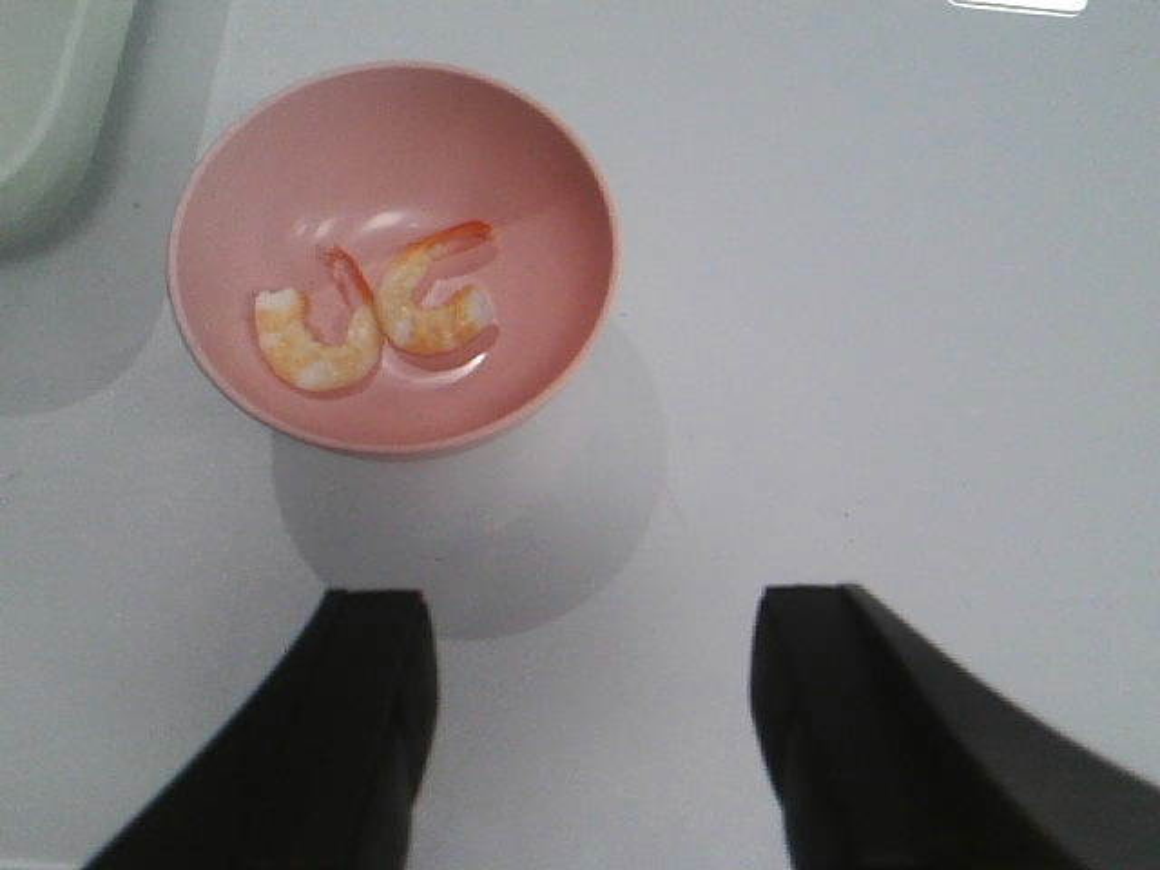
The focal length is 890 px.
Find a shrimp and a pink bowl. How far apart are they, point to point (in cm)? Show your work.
Shrimp: at (316, 367), depth: about 29.7 cm
Pink bowl: at (368, 158), depth: about 30.9 cm
Difference across the image: about 7.4 cm
Depth difference = 30.9 - 29.7 = 1.2 cm
Distance = sqrt(difference across the image^2 + depth difference^2) = sqrt(7.4^2 + 1.2^2) = 7.5 cm
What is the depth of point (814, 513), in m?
0.313
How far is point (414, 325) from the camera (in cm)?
31.1
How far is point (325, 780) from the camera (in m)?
0.080
